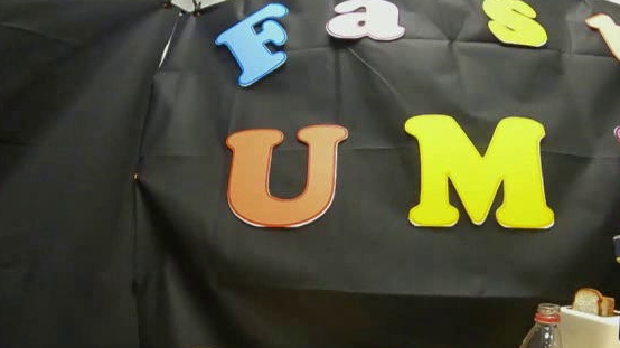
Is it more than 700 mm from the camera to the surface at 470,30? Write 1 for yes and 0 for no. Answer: 1
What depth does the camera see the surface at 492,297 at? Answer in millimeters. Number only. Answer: 635
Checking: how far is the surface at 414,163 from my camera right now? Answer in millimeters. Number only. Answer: 802
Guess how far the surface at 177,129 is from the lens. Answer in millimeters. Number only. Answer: 1006
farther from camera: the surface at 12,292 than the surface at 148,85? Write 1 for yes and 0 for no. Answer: 0
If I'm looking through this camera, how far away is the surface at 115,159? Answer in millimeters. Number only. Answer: 887
